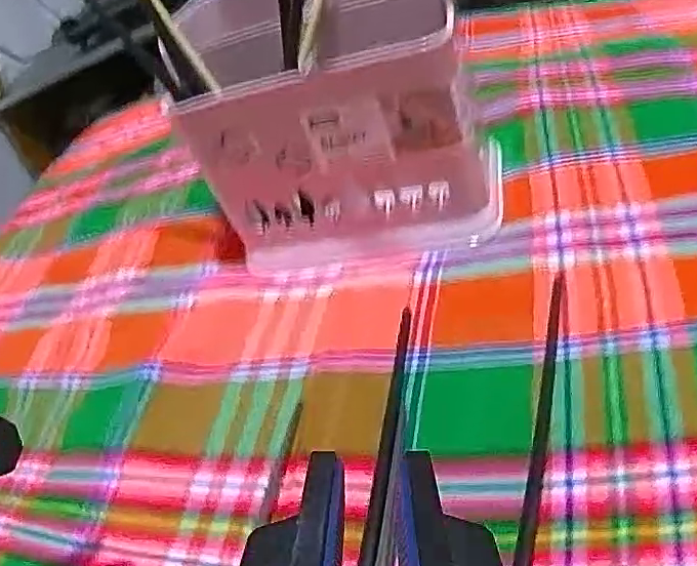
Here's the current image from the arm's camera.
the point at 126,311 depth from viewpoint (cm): 36.7
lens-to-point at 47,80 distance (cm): 134.0
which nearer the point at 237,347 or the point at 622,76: point at 237,347
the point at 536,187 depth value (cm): 32.7
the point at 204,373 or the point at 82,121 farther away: point at 82,121
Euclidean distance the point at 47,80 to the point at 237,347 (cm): 133.3
